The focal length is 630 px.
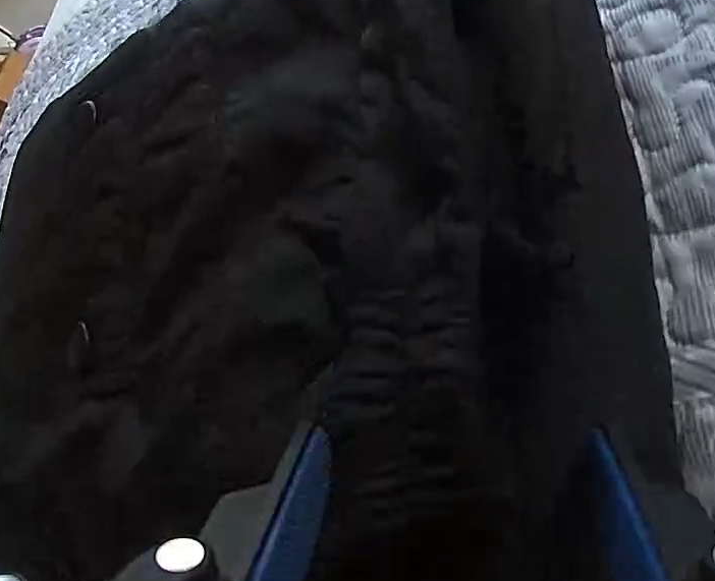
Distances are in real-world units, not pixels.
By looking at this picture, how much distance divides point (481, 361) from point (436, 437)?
20mm

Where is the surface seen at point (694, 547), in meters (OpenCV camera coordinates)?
(0.046, 0.037, 0.073)

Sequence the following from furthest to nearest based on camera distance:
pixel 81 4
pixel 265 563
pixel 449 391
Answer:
pixel 81 4 → pixel 449 391 → pixel 265 563

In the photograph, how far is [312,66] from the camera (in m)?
0.17

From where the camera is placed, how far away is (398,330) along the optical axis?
5.52 inches

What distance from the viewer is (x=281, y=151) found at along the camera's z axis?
161mm

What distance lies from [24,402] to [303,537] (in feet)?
0.60

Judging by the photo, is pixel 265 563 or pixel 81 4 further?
pixel 81 4

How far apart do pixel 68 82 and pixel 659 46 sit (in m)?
0.64

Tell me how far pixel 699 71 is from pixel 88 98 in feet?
0.77

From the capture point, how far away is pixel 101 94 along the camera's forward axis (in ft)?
0.75

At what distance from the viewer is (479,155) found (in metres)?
0.15

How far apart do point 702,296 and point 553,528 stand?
8.3cm

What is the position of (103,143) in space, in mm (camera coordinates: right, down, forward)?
(-97, -54, 218)

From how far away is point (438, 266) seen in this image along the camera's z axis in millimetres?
139

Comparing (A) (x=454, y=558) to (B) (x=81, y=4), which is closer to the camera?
(A) (x=454, y=558)

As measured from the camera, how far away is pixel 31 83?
795 mm

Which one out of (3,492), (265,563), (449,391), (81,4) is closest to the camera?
(265,563)

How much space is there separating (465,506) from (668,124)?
0.453ft

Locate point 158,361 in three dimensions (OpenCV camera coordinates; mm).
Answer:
(-61, 21, 182)

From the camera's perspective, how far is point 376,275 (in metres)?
0.14

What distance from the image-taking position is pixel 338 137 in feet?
0.51

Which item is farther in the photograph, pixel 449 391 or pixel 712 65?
pixel 712 65
